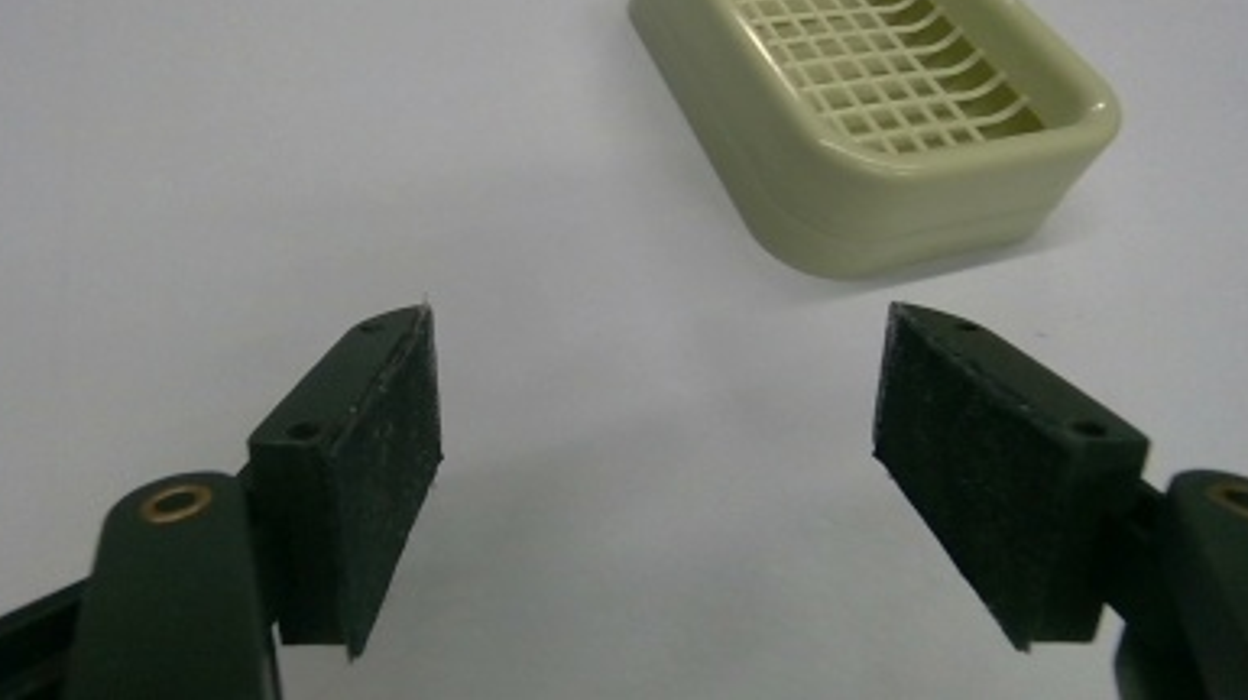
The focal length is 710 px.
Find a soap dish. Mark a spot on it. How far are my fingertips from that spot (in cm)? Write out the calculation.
Where the fingertips would meet: pixel (647, 358), depth ≈ 11.4 cm
Soap dish: pixel (873, 82), depth ≈ 18.2 cm
Ahead = object depth - fingertip depth = 18.2 - 11.4 = 6.8 cm
Right of the fingertips ≈ 6.5 cm
Down from the fingertips ≈ -6.7 cm
Total distance = sqrt(ahead^2 + right^2 + down^2) = sqrt(6.8^2 + 6.5^2 + (-6.7)^2) = 11.5 cm
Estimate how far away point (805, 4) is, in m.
0.202
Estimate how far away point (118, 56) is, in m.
0.186
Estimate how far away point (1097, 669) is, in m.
0.108
